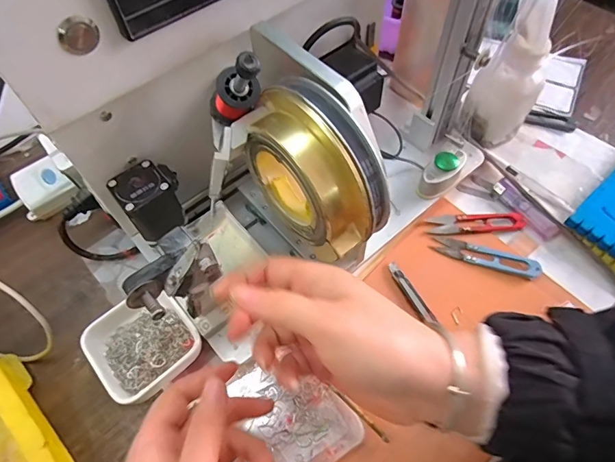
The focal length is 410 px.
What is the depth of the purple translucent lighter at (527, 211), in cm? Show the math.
Edge pixels: (495, 183), (554, 237)
True size: about 8.4 cm
Size in pixels = sqrt((554 - 495)^2 + (237 - 183)^2) = 80 px
Depth = focal length * true size / size in pixels = 410 * 8.4 / 80 = 43.0 cm
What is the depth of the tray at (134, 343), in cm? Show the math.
Edge pixels: (98, 377), (187, 314)
True size: about 9.7 cm
Size in pixels = sqrt((187 - 98)^2 + (377 - 314)^2) = 109 px
Depth = focal length * true size / size in pixels = 410 * 9.7 / 109 = 36.5 cm
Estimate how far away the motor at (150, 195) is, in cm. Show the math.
Edge pixels: (131, 165), (172, 229)
True size: about 6.6 cm
Size in pixels = sqrt((172 - 131)^2 + (229 - 165)^2) = 76 px
Depth = focal length * true size / size in pixels = 410 * 6.6 / 76 = 35.6 cm
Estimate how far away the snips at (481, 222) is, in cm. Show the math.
Edge pixels: (425, 223), (525, 218)
True size: about 10.3 cm
Size in pixels = sqrt((525 - 425)^2 + (223 - 218)^2) = 100 px
Depth = focal length * true size / size in pixels = 410 * 10.3 / 100 = 42.2 cm
